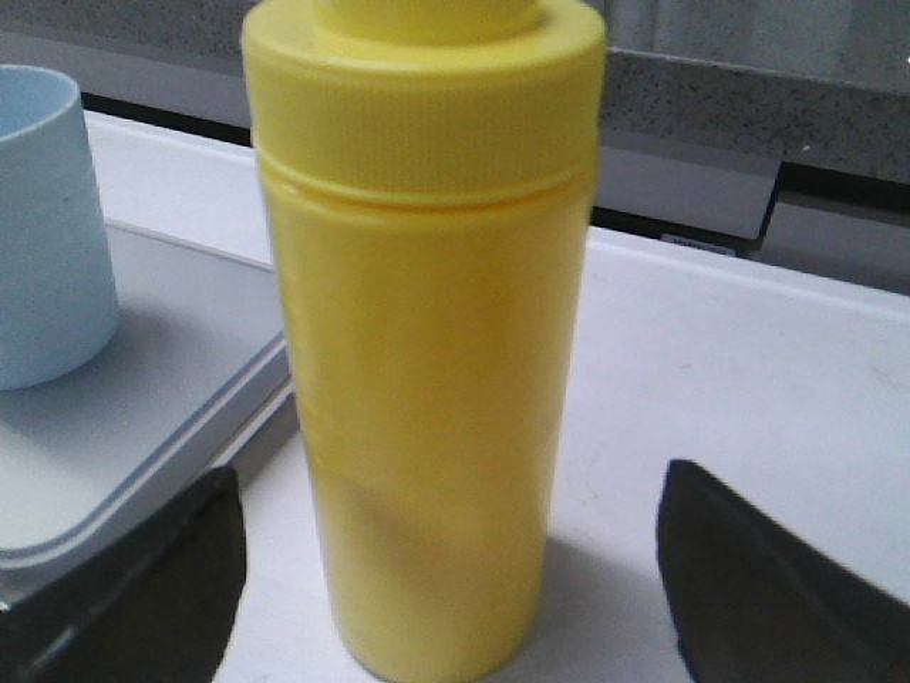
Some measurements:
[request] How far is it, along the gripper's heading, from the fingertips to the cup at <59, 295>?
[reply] About 4.1 inches
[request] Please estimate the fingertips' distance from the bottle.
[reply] About 2.5 inches
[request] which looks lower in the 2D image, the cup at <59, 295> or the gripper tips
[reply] The gripper tips
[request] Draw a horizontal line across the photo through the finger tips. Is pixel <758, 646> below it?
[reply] Yes
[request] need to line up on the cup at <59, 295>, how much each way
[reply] Left 4.8 inches; up 0.2 inches
